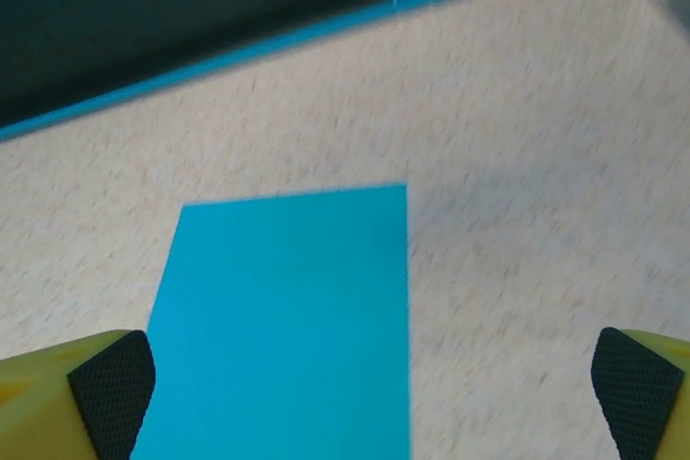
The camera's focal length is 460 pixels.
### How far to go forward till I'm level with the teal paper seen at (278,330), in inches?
6.4 in.

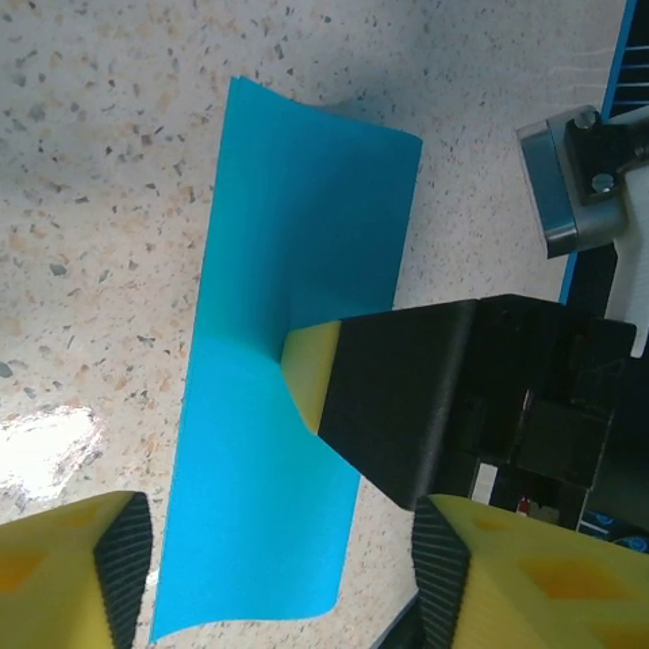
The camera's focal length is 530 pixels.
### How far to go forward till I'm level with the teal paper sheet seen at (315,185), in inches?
4.9 in.

